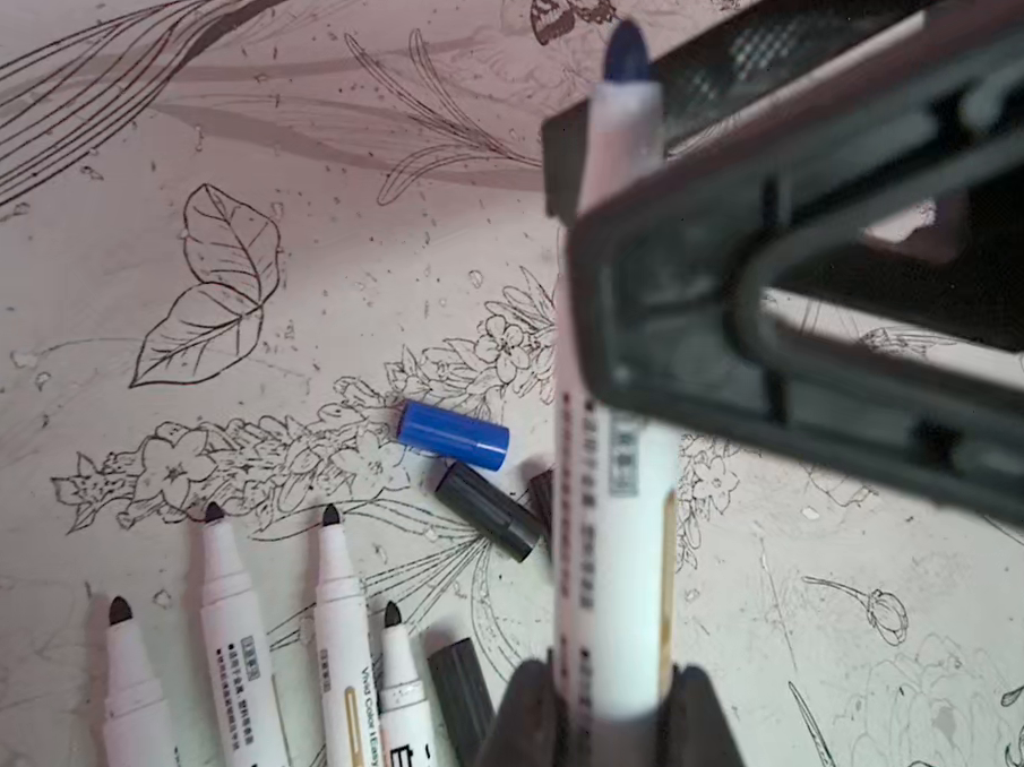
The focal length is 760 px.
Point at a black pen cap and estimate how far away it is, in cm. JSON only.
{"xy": [472, 496], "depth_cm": 23.5}
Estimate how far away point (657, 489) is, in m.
0.073
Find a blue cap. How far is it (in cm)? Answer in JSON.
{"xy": [435, 429], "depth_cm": 23.9}
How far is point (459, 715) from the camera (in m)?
0.211
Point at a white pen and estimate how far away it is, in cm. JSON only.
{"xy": [238, 641], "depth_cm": 19.0}
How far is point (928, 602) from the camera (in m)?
0.326
